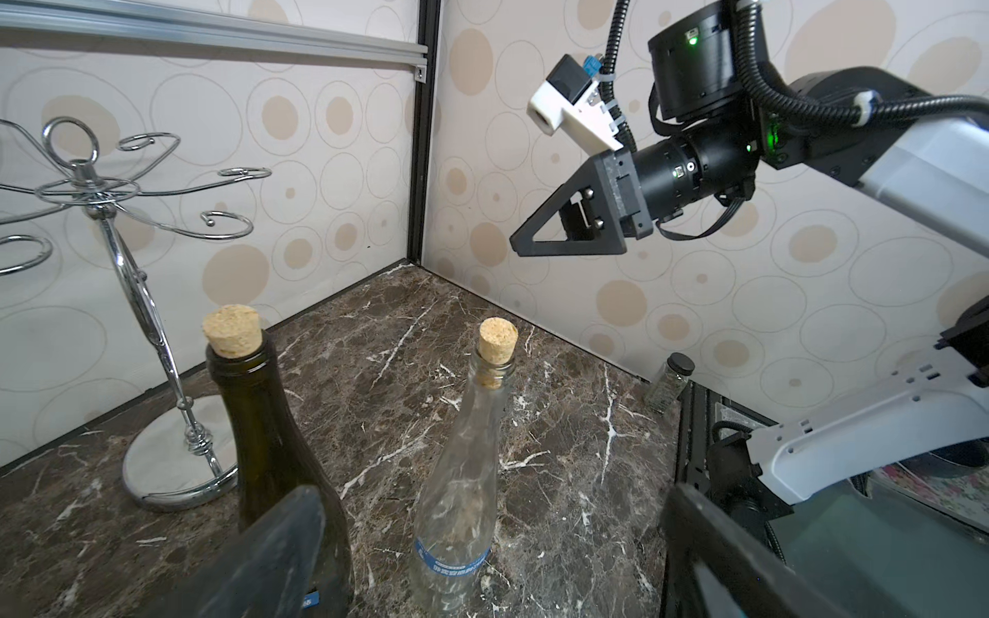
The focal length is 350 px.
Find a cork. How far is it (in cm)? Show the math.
Location: (232, 327)
Edge pixels: (228, 305), (236, 357)
Apparent span = sqrt((236 - 228)**2 + (357 - 305)**2) = 53 px
Actual span ~ 2.4 cm
Depth = focal length * actual span / apparent span = 350 * 2.4 / 53 = 15.8 cm
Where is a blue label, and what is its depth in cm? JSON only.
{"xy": [455, 571], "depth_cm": 29.5}
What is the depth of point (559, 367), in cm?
69.3
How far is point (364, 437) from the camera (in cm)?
50.4
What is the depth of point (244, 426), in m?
0.184
